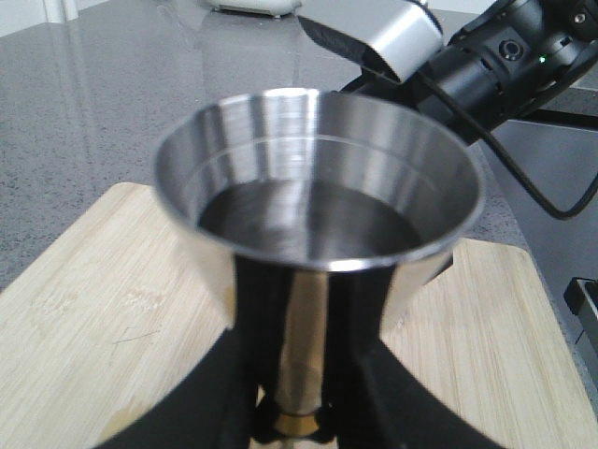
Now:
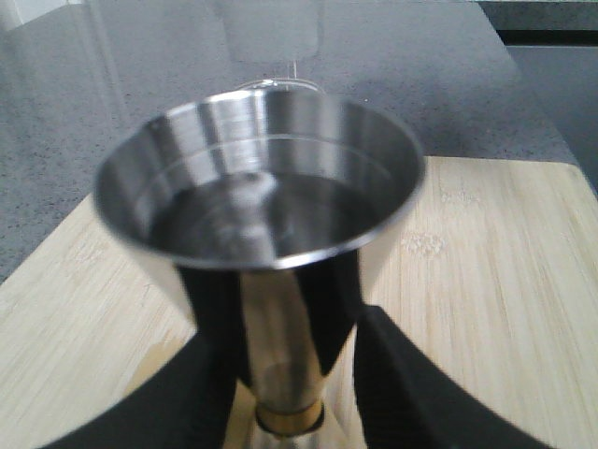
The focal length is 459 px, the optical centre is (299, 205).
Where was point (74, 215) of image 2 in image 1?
[43, 259]
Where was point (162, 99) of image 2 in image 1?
[138, 136]
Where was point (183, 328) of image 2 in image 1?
[150, 394]
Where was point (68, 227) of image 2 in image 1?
[36, 272]
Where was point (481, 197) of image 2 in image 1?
[441, 274]
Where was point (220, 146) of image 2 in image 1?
moved
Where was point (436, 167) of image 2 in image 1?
hidden
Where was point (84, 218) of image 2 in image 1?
[54, 263]
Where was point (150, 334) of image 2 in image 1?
[117, 397]
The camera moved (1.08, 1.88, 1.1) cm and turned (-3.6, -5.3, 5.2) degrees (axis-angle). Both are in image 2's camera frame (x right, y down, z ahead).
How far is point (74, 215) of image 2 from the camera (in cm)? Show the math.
Same point in image 1: (43, 259)
Lens distortion: small
Without the rotation = (43, 259) rotated by (3.6, 5.3, -5.2) degrees = (102, 248)
Parallax in y = 248 − 215 = 33 px
Pixels from centre = 248 − 205 = 43 px
Depth = (focal length × move down − pixels from centre × move ahead) ÷ parallax = (459 × 1.88 − 43 × 1.1) ÷ 33 = (862.92 − 47.3) ÷ 33 = 815.62 ÷ 33 = 24.7 cm
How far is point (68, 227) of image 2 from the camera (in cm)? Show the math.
Same point in image 1: (36, 272)
Lens distortion: small
Without the rotation = (36, 272) rotated by (3.6, 5.3, -5.2) degrees = (97, 261)
Parallax in y = 261 − 227 = 34 px
Pixels from centre = 261 − 205 = 56 px
Depth = (focal length × move down − pixels from centre × move ahead) ÷ parallax = (459 × 1.88 − 56 × 1.1) ÷ 34 = (862.92 − 61.6) ÷ 34 = 801.32 ÷ 34 = 23.6 cm
